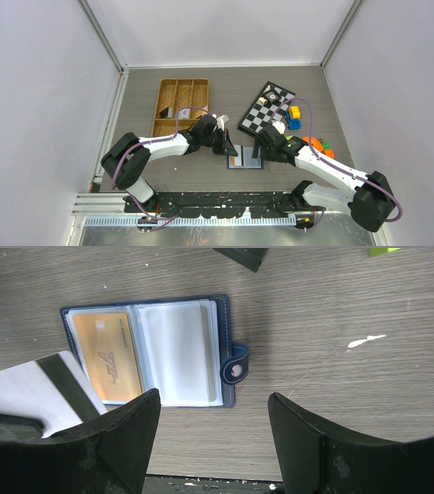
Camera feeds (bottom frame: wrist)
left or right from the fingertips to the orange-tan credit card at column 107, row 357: left
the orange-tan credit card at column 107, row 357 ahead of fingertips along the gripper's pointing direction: 60 mm
